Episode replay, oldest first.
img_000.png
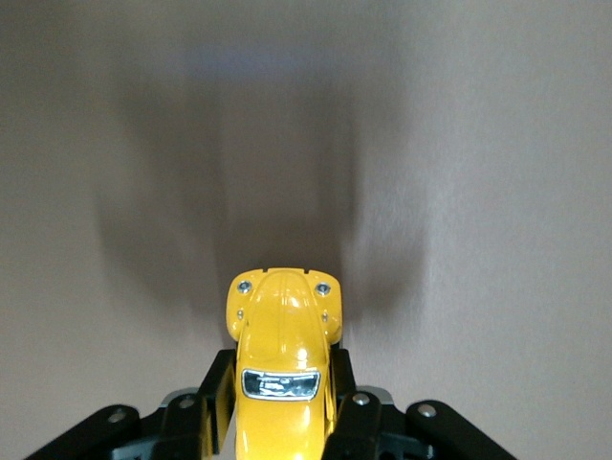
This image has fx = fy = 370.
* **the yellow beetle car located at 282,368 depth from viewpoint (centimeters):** 12.9
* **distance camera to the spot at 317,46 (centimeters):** 14.0
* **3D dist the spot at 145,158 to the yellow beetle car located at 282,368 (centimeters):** 10.2
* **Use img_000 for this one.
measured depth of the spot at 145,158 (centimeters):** 15.5
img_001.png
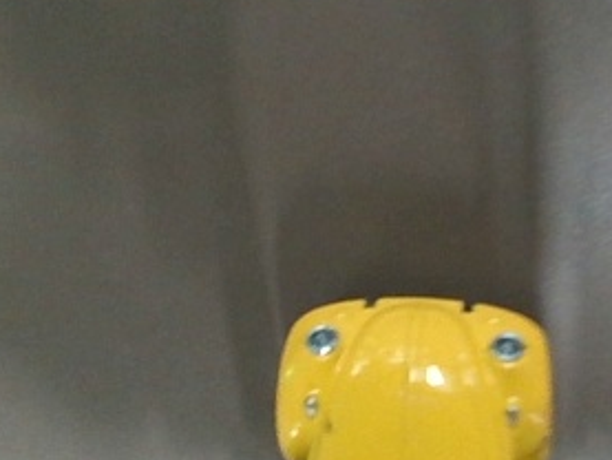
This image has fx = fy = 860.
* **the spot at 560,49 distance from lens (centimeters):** 13.6
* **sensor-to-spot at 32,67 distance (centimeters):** 15.8
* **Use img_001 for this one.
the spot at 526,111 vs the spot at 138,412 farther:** spot at 138,412
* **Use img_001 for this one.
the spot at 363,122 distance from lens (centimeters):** 14.7
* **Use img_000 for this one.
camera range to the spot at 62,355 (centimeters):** 18.0
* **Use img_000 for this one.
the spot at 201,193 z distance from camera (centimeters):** 15.7
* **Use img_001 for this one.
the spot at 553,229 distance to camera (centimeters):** 14.3
